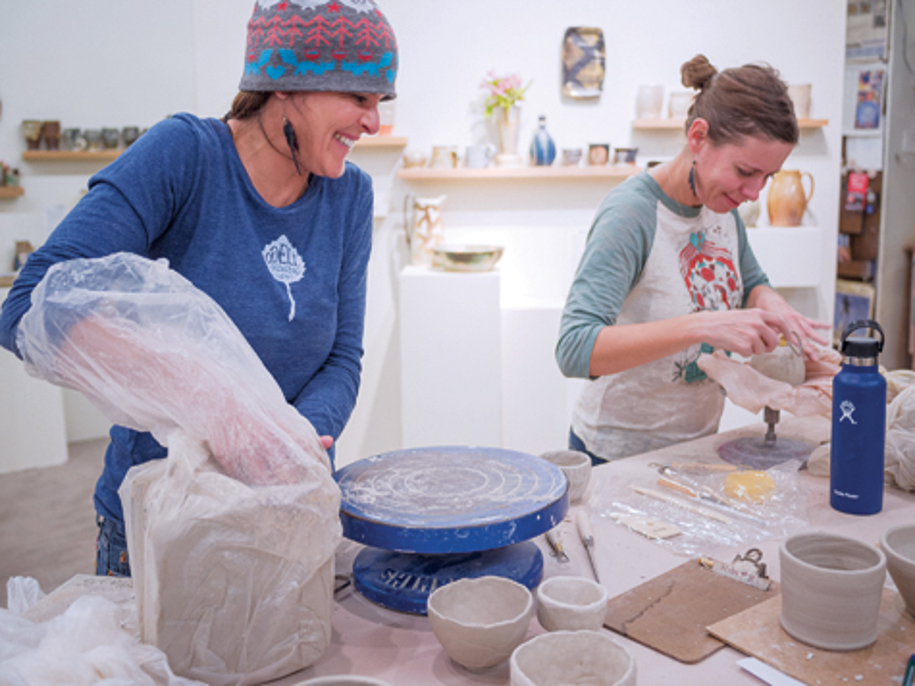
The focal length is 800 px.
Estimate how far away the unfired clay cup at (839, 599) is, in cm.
89.6
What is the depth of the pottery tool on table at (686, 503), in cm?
130.6
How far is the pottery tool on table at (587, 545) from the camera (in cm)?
118.4
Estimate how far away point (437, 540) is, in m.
1.043
